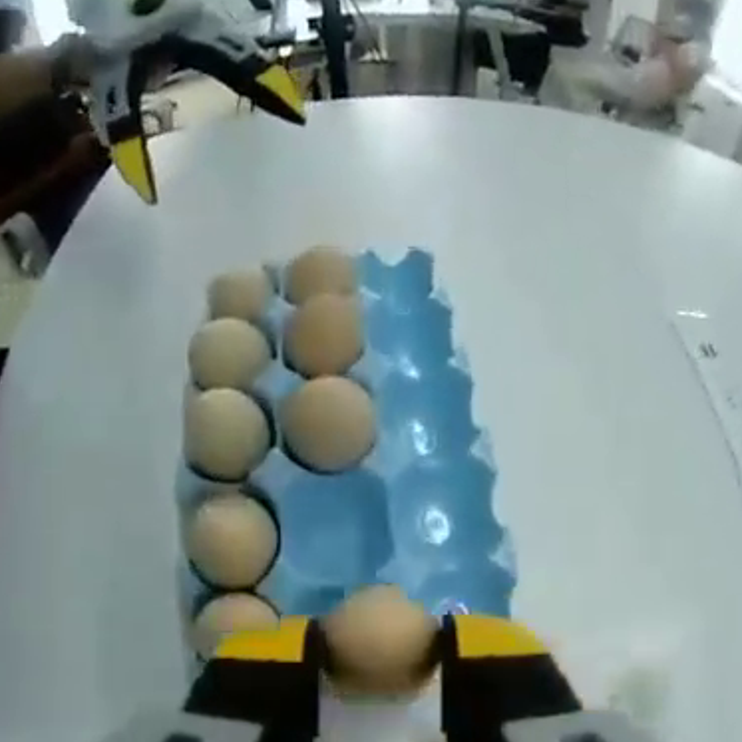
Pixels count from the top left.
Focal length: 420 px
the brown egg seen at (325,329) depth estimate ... 19 cm
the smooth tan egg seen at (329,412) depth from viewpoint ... 17 cm
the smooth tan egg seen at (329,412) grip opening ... 4 cm
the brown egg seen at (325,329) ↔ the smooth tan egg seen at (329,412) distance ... 5 cm
